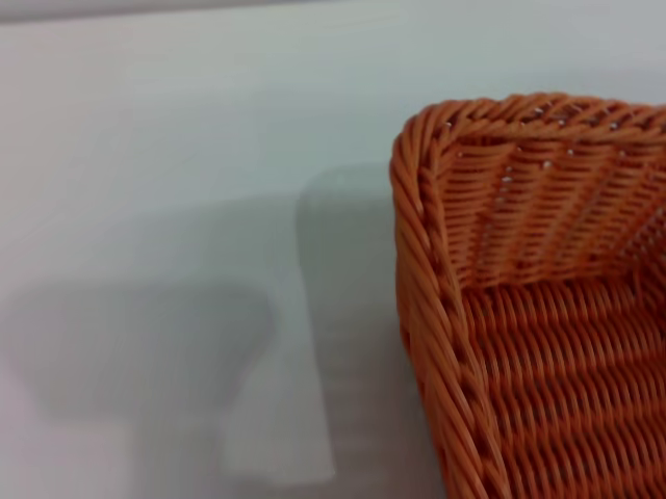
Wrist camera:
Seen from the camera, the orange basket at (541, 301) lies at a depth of 35.1 cm.
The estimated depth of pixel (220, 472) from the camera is 30.0 cm.
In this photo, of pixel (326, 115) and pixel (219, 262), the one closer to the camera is pixel (219, 262).
